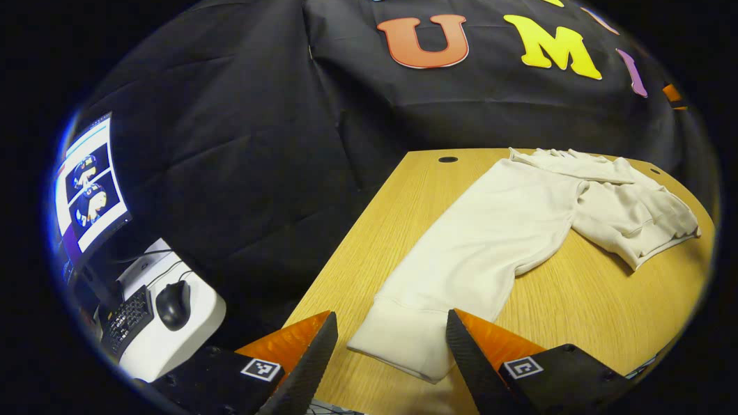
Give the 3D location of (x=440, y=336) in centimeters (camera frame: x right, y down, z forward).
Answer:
(4.7, 10.0, 12.2)

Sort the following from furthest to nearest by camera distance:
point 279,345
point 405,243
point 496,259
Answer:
point 405,243, point 496,259, point 279,345

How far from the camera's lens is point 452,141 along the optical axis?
674mm

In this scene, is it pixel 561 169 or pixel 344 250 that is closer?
pixel 344 250

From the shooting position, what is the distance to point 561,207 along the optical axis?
8.45 inches

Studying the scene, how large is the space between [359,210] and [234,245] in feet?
1.578

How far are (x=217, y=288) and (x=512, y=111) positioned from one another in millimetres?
1159

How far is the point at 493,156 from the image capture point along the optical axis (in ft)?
1.761

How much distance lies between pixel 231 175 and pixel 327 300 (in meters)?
0.544

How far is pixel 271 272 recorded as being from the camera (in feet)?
2.235

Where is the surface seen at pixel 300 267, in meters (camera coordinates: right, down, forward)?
(-0.251, 0.238, 0.743)

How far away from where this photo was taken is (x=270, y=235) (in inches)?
26.08

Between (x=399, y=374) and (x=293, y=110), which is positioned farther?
(x=293, y=110)

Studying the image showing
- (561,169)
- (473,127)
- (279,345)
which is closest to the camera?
(279,345)

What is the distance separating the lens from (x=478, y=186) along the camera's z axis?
0.329 m

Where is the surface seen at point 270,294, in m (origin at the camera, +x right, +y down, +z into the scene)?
(-0.366, 0.341, 0.689)

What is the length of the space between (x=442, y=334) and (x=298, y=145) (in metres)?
0.688

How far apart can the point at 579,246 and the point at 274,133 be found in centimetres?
75.1

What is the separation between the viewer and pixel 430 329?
130 mm

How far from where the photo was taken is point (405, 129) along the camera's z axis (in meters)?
0.706

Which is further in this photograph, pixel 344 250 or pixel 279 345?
pixel 344 250

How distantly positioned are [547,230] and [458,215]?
11.6cm

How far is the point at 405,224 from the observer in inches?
11.69
